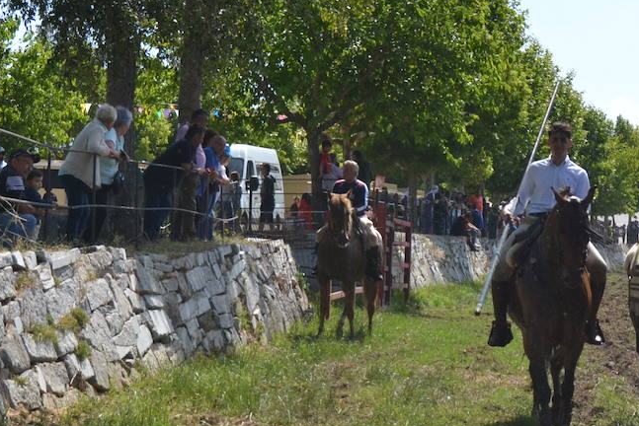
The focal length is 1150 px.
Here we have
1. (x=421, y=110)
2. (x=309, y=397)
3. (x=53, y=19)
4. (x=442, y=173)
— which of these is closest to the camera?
(x=309, y=397)

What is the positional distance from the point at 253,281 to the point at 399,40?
15515mm

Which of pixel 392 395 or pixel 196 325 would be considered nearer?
pixel 392 395

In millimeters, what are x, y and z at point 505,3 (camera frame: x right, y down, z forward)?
(5811, -6577, 35575)

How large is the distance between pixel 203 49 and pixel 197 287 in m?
4.52

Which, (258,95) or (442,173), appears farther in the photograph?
(442,173)

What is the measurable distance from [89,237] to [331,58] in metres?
19.3

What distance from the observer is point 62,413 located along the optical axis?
9.20m

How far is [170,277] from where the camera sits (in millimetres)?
13198

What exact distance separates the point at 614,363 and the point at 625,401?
345cm

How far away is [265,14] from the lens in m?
17.5

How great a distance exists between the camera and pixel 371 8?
22659 millimetres

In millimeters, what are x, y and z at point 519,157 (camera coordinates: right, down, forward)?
(9591, -2670, 54450)

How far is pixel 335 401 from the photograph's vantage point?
34.2 feet

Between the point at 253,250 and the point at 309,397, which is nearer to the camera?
the point at 309,397

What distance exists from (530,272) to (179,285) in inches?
208

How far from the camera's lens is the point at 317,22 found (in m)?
28.2

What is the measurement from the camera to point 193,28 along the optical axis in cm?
1570

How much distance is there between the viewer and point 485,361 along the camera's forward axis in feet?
45.6

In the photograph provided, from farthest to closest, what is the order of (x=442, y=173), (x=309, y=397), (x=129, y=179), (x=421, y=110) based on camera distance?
(x=442, y=173) → (x=421, y=110) → (x=129, y=179) → (x=309, y=397)

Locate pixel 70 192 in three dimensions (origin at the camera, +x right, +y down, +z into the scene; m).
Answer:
(-2.51, -0.21, 11.91)

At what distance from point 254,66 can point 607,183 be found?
2199 inches

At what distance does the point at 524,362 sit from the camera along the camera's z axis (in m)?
13.8
